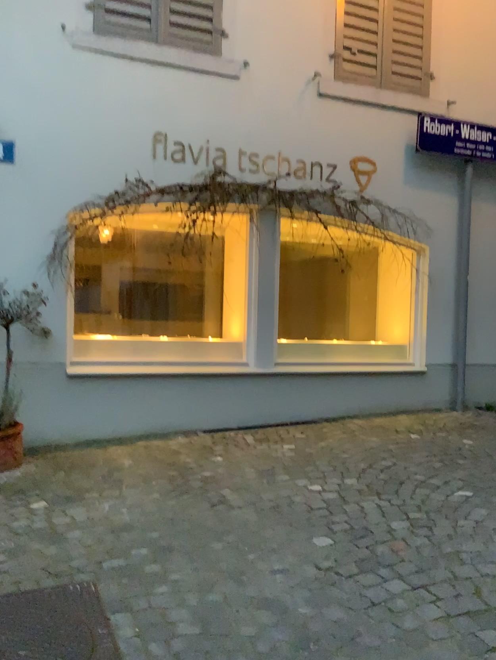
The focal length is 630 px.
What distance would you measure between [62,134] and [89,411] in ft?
6.71

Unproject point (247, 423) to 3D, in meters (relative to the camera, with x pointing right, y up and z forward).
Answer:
(0.00, -0.74, 4.98)

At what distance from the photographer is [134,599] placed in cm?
241

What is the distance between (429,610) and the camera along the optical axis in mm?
2345

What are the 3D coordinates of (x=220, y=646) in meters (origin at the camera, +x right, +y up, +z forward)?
(-0.09, -1.07, 2.11)

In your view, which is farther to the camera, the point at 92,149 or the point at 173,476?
the point at 92,149

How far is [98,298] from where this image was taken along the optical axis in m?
4.94

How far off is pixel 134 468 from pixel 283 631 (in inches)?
77.6

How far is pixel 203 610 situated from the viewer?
2.33 metres

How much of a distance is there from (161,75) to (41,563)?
3711mm

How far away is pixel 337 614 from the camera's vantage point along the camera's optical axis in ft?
7.62

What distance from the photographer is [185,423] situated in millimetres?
4889

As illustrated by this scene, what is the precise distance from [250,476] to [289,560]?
1106 millimetres

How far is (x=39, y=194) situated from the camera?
4.56 metres

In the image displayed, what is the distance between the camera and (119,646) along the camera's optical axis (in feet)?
6.90

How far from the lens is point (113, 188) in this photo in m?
4.76

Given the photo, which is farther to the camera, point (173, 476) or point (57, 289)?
point (57, 289)

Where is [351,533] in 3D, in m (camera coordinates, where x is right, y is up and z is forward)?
(0.50, -0.98, 3.01)

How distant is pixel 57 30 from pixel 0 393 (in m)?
2.62

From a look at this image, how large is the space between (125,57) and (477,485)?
12.7 ft
